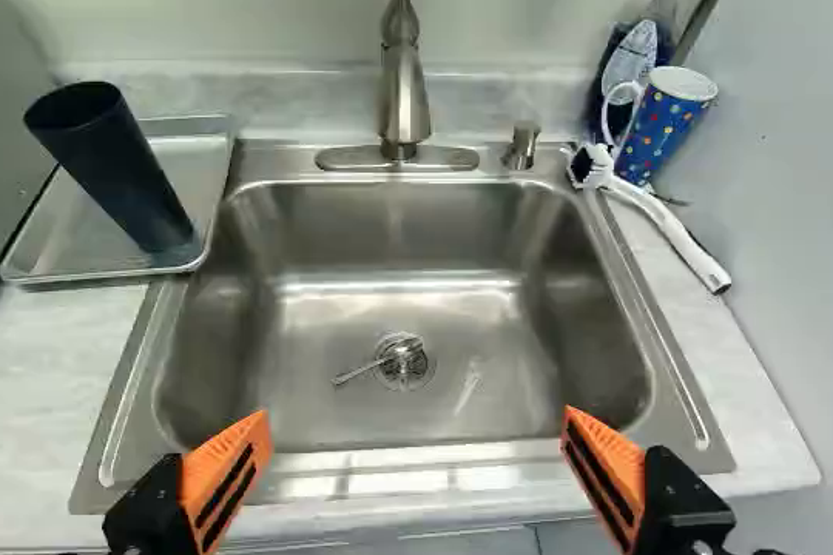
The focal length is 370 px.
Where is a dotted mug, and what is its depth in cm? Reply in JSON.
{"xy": [670, 105], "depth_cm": 47.1}
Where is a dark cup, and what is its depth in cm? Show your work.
Pixel: (125, 190)
Endpoints: (87, 192), (146, 139)
Apparent span = sqrt((146 - 87)^2 + (192 - 139)^2) = 79 px
Physical span ≈ 8.1 cm
Depth = focal length * physical span / apparent span = 370 * 8.1 / 79 = 37.9 cm
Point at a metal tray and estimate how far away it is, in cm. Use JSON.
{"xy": [70, 241], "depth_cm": 47.3}
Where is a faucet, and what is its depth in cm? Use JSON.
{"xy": [403, 121], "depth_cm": 33.0}
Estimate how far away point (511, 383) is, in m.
0.632
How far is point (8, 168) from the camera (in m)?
0.432
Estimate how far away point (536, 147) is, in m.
0.635
